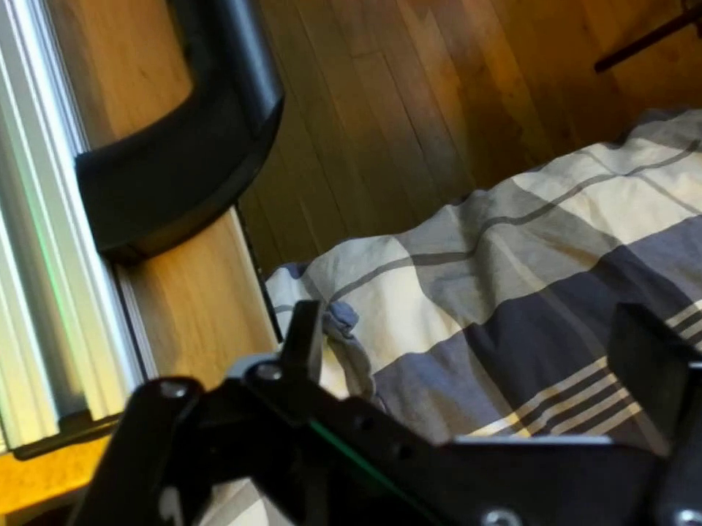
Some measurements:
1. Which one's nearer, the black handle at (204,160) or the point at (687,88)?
The black handle at (204,160) is nearer the lens.
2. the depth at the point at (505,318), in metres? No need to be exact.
Close to 0.35 m.
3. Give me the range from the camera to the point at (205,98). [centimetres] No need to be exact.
Approximately 18 cm.
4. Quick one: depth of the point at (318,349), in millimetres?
I'd estimate 143 mm.
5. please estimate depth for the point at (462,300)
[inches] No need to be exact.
Roughly 15 in from the viewpoint.
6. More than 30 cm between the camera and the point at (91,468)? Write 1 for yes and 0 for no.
0
